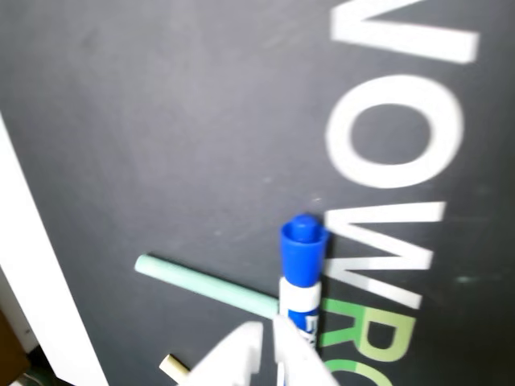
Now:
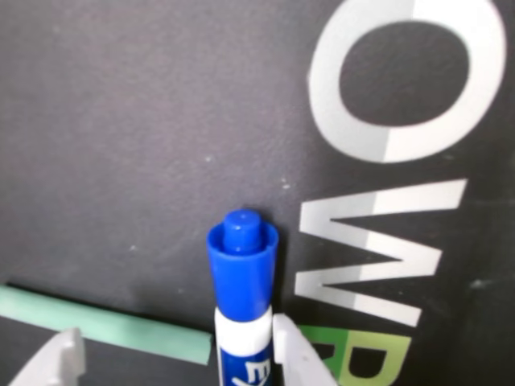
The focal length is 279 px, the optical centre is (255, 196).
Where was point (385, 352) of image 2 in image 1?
[395, 328]
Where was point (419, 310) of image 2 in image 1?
[420, 296]
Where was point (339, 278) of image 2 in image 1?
[356, 266]
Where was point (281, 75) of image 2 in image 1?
[312, 133]
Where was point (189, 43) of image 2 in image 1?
[258, 116]
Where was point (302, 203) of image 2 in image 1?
[328, 211]
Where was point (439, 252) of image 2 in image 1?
[431, 252]
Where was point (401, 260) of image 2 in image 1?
[402, 256]
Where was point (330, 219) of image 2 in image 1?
[348, 223]
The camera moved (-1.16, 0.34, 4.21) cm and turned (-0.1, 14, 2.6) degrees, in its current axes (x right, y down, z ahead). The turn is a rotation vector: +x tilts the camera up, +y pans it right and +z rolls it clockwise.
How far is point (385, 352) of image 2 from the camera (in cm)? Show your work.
Same point in image 1: (395, 328)
Lens distortion: small
With the camera's turn undone = (395, 328) rotated by (0.1, -14, -2.6) degrees = (323, 312)
Parallax in x = 323 - 385 = -62 px
Pixels from centre = 323 - 255 = 68 px
Depth = (focal length × move right - pixels from centre × move ahead) / parallax = (279 × (-1.16) - 68 × 4.21) / (-62) = (-323.64 - 286.28) / (-62) = -609.92 / (-62) = 9.8 cm
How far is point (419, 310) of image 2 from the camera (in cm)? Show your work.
Same point in image 1: (420, 296)
Lens distortion: small
With the camera's turn undone = (420, 296) rotated by (0.1, -14, -2.6) degrees = (342, 280)
Parallax in x = 342 - 419 = -77 px
Pixels from centre = 342 - 255 = 87 px
Depth = (focal length × move right - pixels from centre × move ahead) / parallax = (279 × (-1.16) - 87 × 4.21) / (-77) = (-323.64 - 366.27) / (-77) = -689.91 / (-77) = 9.0 cm
